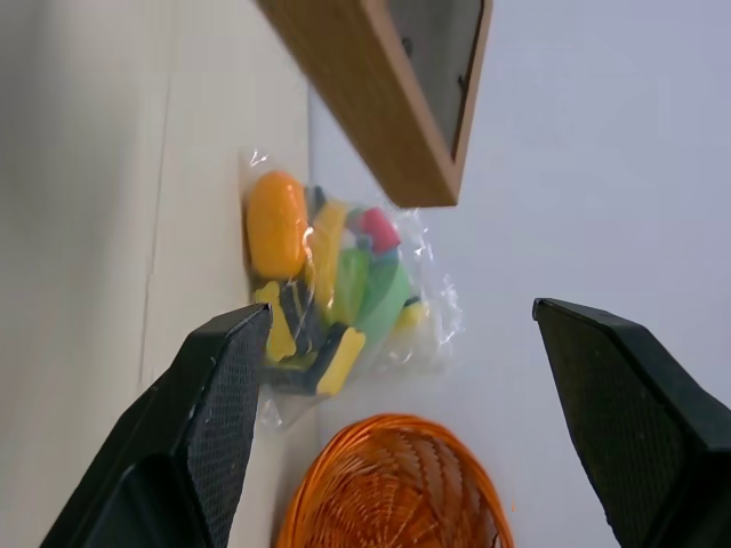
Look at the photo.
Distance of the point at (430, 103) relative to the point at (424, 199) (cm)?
I get 3.4 centimeters.
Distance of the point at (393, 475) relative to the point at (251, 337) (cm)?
I get 42.6 centimeters.
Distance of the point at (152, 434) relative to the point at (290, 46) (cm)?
I get 8.4 centimeters.
